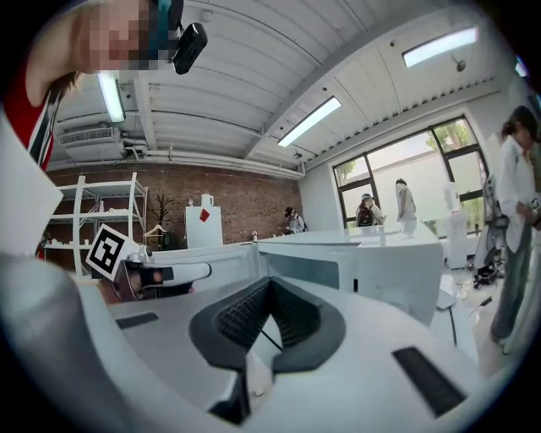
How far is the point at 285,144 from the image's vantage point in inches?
76.30

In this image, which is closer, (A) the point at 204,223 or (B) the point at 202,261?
(B) the point at 202,261

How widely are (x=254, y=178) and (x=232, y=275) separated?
273.8 centimetres

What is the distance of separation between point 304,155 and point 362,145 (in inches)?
51.97

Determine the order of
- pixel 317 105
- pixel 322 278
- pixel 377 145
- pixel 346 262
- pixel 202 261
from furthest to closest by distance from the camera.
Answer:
1. pixel 377 145
2. pixel 317 105
3. pixel 322 278
4. pixel 202 261
5. pixel 346 262

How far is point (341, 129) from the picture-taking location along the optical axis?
6.654ft

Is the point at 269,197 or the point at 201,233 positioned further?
the point at 269,197

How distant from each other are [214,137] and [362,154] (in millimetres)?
3067

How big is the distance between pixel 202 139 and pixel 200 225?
1573 millimetres

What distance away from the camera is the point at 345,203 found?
2751mm

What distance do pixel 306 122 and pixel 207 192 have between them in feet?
6.733

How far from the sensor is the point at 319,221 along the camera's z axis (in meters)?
3.112

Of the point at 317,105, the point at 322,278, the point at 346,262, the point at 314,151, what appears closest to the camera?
the point at 346,262

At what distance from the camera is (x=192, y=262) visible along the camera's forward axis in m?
0.296

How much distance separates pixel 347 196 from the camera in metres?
2.698

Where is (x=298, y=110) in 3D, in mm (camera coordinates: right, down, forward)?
(425, -1573, 1616)

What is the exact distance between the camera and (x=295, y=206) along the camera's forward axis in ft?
11.219

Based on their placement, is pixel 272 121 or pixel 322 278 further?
pixel 272 121

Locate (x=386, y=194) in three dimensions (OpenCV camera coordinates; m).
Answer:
(2.311, -0.365, 2.017)

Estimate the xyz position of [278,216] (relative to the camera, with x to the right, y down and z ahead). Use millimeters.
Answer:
(181, 90, 3063)

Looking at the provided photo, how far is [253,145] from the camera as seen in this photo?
2.235 m

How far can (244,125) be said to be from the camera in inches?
72.68

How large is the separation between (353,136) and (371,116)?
1.976ft
